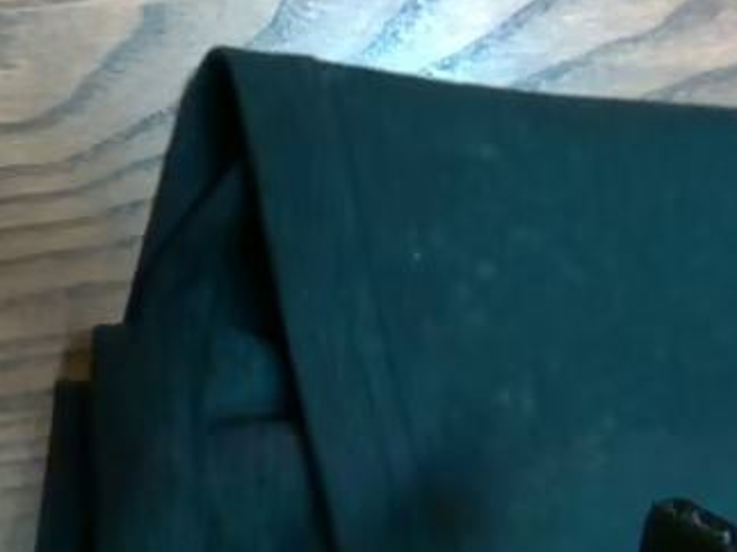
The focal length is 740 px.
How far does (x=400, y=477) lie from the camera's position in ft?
0.46

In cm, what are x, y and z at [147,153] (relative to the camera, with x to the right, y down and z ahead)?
(-4.8, -2.7, 15.7)

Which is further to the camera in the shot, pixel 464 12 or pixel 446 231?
pixel 464 12

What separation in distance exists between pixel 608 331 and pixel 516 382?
0.02m

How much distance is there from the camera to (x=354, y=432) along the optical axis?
0.453ft

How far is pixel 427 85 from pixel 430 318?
0.05 metres

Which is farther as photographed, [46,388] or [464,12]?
[464,12]

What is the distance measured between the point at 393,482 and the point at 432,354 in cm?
2.5

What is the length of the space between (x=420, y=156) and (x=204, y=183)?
0.145 ft

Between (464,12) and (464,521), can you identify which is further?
(464,12)

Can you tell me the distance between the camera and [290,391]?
14.0 centimetres

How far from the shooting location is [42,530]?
0.15m

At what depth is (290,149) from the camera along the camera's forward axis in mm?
137

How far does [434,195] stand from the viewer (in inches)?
5.68

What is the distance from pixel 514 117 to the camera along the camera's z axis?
0.15 m

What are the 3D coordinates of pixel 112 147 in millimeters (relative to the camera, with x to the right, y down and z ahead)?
(-55, -28, 156)

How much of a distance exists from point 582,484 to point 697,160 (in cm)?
7.2

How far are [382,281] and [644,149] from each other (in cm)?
6.5

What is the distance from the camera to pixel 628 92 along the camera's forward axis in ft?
0.60

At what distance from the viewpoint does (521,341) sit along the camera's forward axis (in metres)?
0.15

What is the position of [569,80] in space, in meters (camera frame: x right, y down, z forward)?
(0.047, -0.046, 0.180)
